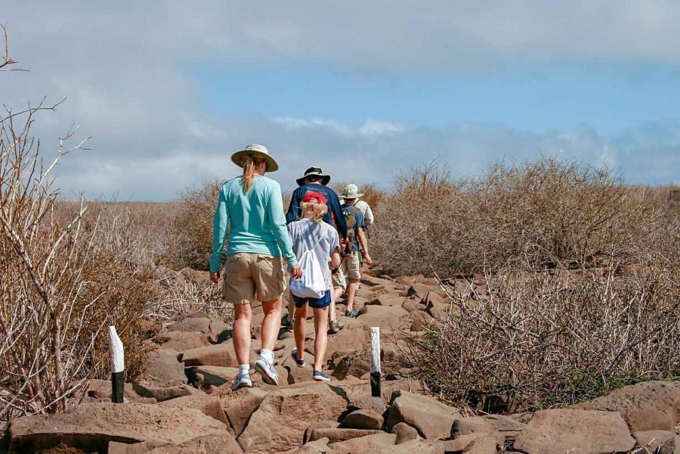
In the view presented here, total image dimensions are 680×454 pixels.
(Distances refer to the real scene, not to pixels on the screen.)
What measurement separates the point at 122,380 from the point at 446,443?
2337 millimetres

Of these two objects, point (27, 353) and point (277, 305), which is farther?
point (277, 305)

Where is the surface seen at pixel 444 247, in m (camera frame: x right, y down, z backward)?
(2.13, 0.42, -17.03)

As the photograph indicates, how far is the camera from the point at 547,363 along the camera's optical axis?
6480 mm

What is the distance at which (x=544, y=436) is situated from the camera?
534 cm

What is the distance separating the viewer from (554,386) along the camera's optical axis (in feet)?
21.2

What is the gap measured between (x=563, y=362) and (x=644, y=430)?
89 centimetres

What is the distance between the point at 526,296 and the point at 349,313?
4.22 meters

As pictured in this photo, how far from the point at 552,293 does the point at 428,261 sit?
10.1 metres

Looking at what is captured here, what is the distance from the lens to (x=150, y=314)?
1054cm

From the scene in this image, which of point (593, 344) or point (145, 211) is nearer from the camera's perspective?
point (593, 344)

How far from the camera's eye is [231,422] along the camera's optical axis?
600 centimetres

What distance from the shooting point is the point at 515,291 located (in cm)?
718

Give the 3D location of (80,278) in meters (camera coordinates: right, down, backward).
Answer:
(-2.02, 0.40, -6.53)

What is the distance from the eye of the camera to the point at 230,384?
6.79 m

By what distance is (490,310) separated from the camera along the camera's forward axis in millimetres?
6723

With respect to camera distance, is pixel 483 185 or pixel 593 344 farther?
pixel 483 185

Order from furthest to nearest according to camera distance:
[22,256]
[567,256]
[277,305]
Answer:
1. [567,256]
2. [277,305]
3. [22,256]

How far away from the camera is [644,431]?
221 inches

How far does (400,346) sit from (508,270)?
135 centimetres

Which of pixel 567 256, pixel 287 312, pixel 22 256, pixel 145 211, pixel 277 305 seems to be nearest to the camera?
pixel 22 256

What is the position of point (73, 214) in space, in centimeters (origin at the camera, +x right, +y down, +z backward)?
(-497, -23, -1562)

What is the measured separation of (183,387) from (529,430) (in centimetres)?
285
